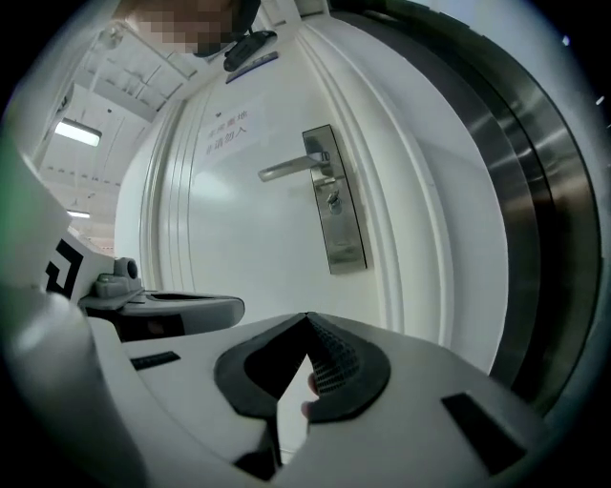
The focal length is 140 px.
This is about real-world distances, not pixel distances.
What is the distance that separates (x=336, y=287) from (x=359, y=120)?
0.33 meters

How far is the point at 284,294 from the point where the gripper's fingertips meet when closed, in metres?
0.20

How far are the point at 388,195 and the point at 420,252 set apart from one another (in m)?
0.10

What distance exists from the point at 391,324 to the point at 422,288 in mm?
81

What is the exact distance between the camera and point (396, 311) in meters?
0.20

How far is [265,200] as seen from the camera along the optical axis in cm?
31.6

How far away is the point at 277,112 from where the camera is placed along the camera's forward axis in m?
0.32

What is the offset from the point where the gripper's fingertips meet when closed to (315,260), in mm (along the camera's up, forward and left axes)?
(18, 171, -24)

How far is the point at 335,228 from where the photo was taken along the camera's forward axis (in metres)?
0.26

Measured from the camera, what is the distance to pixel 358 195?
0.25 m

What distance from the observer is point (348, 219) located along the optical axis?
254mm

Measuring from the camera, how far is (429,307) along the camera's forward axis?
0.17m

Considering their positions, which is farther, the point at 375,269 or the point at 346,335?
the point at 375,269

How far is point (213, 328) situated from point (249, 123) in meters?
0.51

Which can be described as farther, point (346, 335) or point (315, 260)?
point (315, 260)

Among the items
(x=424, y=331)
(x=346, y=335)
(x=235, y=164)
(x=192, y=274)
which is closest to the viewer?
(x=346, y=335)

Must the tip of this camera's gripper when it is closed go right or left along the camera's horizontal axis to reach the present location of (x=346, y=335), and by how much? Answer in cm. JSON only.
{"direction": "right", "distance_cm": 3.0}

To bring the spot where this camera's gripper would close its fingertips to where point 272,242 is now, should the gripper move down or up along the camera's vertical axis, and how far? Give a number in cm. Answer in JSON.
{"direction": "up", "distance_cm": 5.4}

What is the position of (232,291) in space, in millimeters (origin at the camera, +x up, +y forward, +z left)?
(-125, 338, 192)

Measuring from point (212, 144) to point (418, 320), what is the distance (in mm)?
726

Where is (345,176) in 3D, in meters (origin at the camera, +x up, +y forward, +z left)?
(0.127, 0.257, -0.073)

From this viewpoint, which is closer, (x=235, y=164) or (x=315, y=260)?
(x=315, y=260)

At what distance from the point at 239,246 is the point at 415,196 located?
1.225 ft

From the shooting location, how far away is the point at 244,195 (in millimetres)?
336

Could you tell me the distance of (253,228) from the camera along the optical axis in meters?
0.32

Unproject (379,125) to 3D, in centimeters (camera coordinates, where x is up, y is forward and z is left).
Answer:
(21.7, 20.5, -13.4)

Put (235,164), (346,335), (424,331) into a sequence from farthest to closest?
(235,164) → (424,331) → (346,335)
